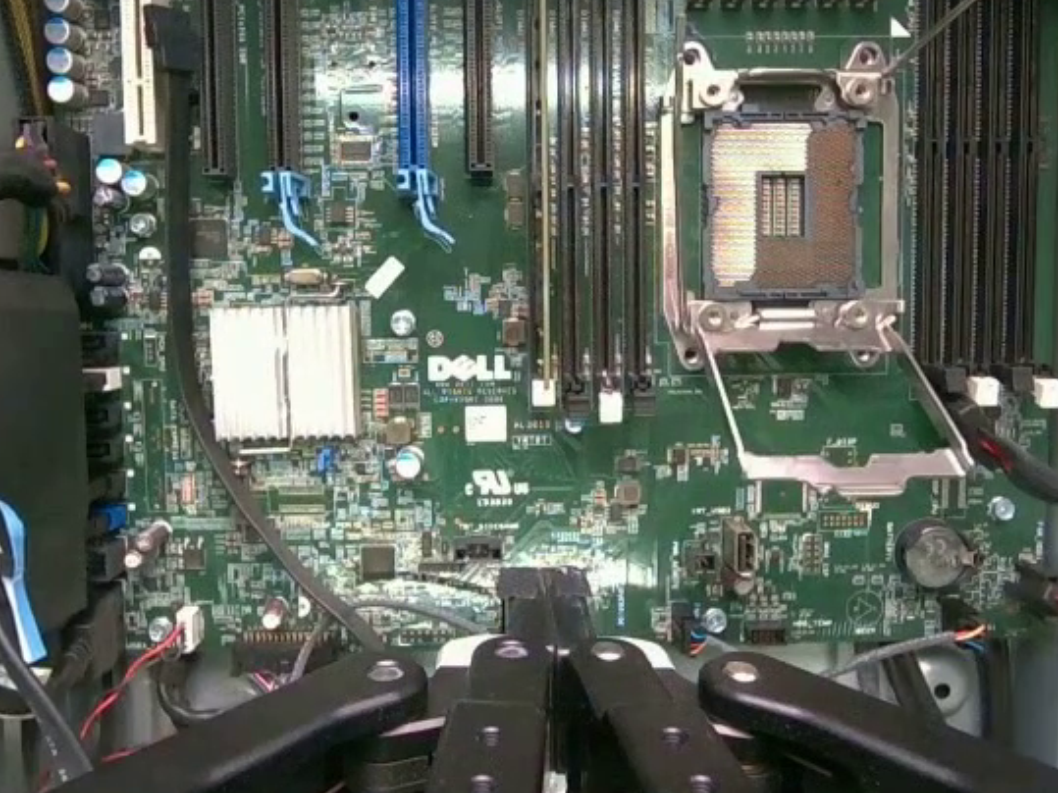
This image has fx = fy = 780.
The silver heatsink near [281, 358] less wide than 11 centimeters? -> Yes.
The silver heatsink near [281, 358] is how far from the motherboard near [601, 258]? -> Roughly 10.4 centimeters.
